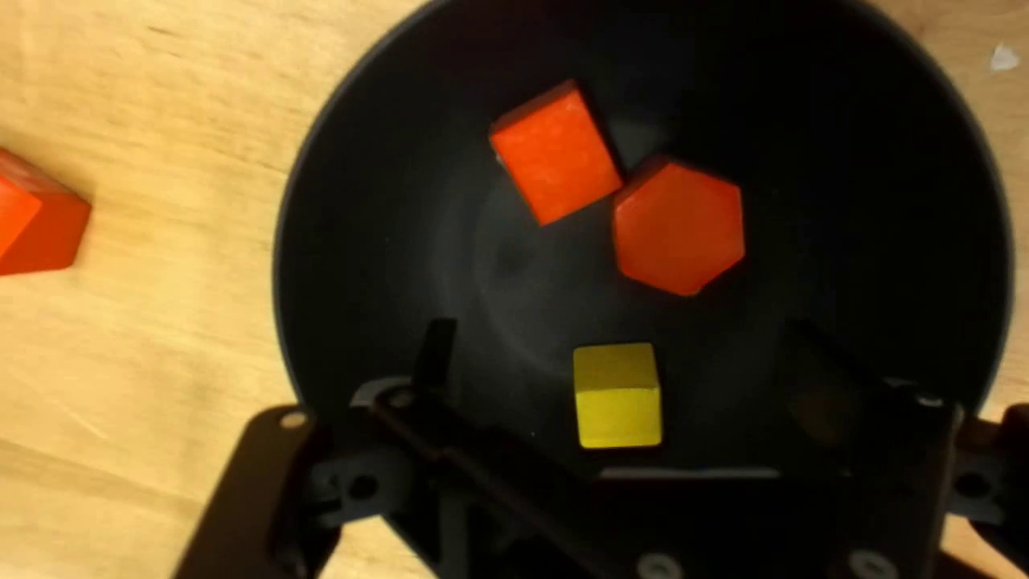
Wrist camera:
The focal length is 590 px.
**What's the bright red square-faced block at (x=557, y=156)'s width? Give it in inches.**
~1.1 inches.

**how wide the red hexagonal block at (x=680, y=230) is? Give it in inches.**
~1.6 inches.

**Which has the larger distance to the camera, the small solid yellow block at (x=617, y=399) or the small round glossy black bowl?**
The small solid yellow block.

